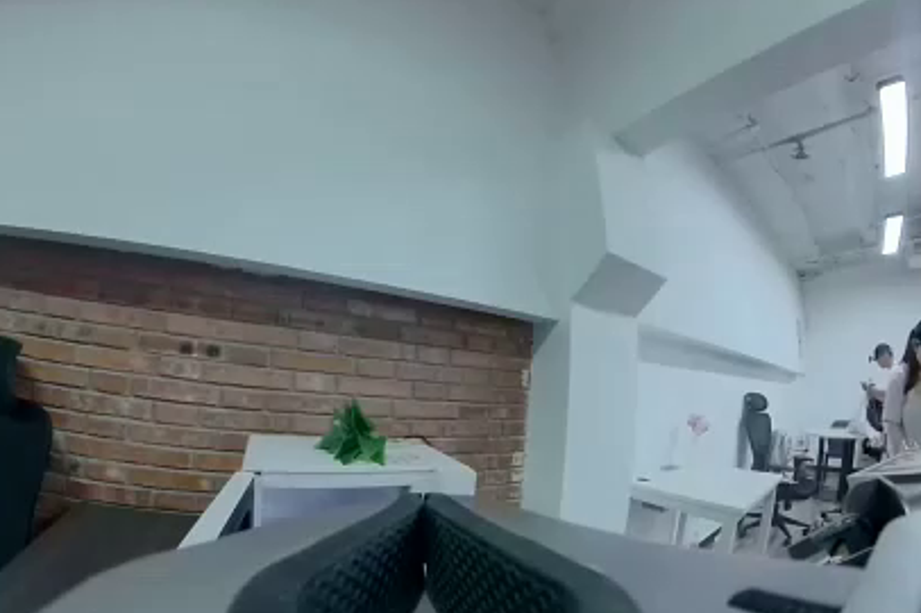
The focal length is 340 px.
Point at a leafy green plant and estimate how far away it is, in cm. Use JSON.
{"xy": [350, 439], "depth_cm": 63.9}
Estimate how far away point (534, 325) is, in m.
1.261
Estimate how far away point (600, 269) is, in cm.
103.7
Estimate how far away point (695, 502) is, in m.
1.014
